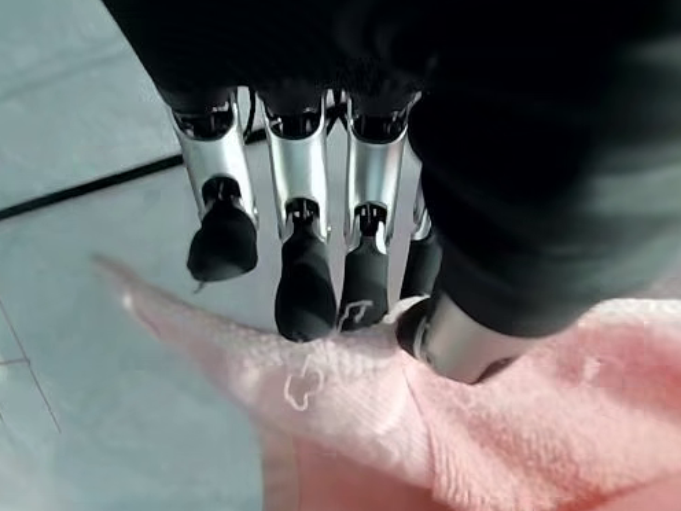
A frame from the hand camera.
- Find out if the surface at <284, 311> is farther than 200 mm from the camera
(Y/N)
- N.
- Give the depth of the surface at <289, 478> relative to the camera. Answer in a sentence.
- The estimated depth of the surface at <289, 478> from the camera is 256 mm.
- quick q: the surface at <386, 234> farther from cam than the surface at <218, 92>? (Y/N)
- Y.
